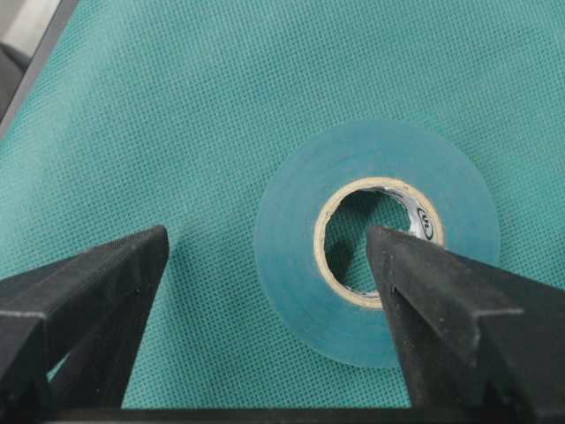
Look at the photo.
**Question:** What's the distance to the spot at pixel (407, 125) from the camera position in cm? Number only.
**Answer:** 16.8

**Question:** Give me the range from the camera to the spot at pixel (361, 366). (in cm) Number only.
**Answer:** 16.2

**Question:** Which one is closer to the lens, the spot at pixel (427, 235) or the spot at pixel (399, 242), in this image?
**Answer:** spot at pixel (399, 242)

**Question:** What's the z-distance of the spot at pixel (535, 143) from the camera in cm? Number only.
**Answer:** 17.7

